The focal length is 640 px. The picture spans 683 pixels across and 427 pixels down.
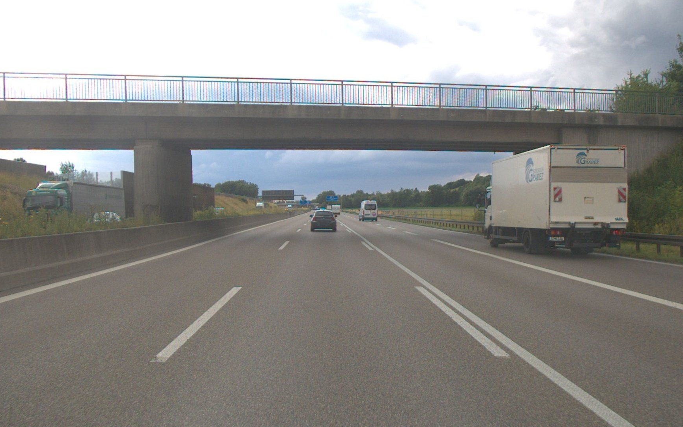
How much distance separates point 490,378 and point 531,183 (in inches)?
672

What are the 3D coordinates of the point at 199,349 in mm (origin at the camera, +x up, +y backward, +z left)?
(-1404, -6947, 1549)

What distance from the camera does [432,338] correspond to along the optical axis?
25.2ft

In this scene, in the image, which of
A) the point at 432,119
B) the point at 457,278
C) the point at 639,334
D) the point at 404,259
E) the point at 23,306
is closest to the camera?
the point at 639,334

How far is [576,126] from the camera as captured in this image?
34168mm

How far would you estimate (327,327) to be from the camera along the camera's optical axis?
27.1 ft

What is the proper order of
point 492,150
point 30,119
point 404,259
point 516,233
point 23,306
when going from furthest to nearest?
1. point 492,150
2. point 30,119
3. point 516,233
4. point 404,259
5. point 23,306

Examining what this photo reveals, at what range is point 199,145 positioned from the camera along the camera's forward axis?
3481 centimetres

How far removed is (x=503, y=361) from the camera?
6381 millimetres

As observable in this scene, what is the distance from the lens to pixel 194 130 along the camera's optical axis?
30.3 meters

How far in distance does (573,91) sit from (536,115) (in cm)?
250

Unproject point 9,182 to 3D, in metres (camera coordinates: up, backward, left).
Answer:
(3.38, -71.79, 37.52)

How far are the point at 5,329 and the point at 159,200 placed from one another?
18734 mm

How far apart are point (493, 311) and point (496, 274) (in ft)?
18.5

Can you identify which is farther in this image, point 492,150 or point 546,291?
point 492,150

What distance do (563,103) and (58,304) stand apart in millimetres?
29114

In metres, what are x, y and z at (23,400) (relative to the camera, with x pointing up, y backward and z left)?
(-1.41, -5.04, 2.51)

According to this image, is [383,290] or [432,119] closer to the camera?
[383,290]

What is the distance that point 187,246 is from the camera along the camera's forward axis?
84.0ft

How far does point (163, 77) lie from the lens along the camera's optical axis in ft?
94.9

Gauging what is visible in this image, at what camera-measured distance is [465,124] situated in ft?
108

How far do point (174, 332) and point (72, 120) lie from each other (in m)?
23.9

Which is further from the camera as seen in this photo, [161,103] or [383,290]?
[161,103]
